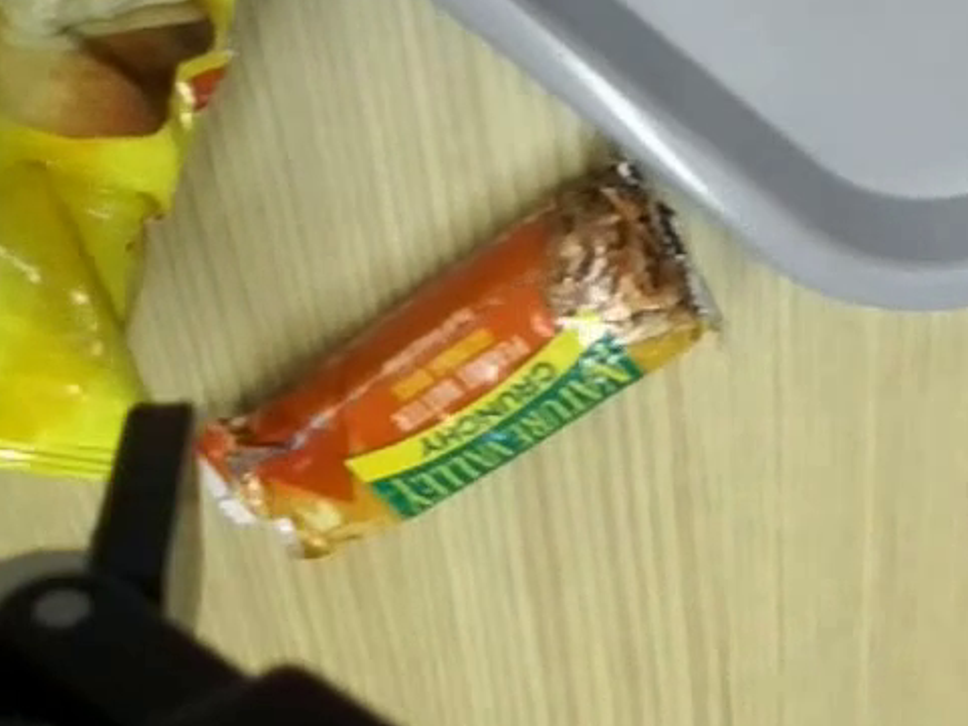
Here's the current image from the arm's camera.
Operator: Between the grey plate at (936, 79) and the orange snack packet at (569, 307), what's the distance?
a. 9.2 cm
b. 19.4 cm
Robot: a
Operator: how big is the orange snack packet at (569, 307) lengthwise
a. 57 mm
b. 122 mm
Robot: b
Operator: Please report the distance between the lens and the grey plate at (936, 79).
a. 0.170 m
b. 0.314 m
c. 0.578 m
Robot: b
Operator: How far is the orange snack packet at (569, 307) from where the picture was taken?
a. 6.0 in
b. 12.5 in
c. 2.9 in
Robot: b
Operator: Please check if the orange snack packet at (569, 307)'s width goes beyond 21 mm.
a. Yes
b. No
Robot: a
